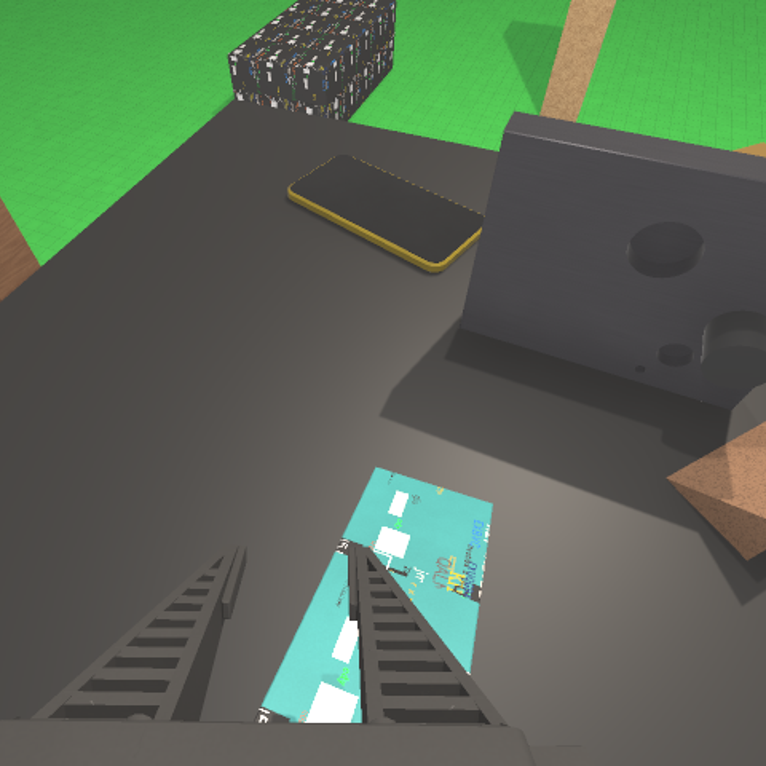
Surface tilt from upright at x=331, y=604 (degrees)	65
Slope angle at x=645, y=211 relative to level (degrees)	90
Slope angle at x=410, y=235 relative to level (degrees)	0
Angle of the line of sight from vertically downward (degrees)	38
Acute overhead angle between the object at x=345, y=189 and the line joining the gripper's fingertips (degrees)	41
